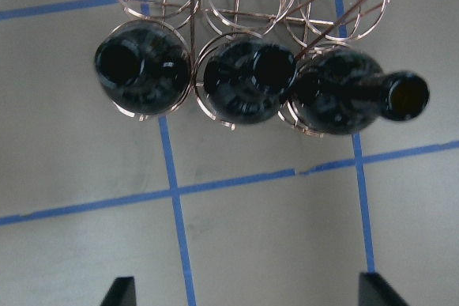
With depth held fixed, what translation aligns the gripper with the bottles near (248, 85) in inches? Roughly is fine. Answer in JSON. Count right and down as positive. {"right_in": 0, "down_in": -4}
tcp to the bottles near (248, 85) along the approach axis, how far
(Unit: inches) Roughly is fine. Answer in JSON. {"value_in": 3}
